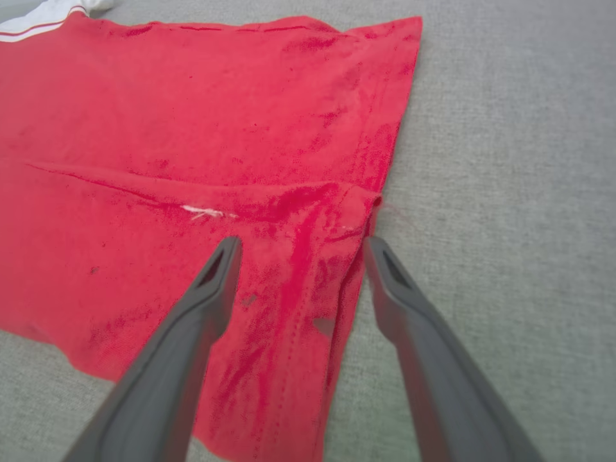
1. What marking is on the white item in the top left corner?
It has a thin red stripe along it.
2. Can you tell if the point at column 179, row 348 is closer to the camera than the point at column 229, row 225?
Yep.
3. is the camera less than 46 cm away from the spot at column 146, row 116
Yep.
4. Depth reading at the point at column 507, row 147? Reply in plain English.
Looks like 14.9 cm.
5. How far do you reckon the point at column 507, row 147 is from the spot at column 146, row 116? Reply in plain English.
The distance is about 20.0 cm.
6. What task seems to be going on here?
The gripper seems to be folding or handling a piece of cloth.
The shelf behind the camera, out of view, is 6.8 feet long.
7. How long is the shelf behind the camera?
The shelf behind the camera is 6.8 feet long.
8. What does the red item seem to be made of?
It seems to be made of soft fabric.
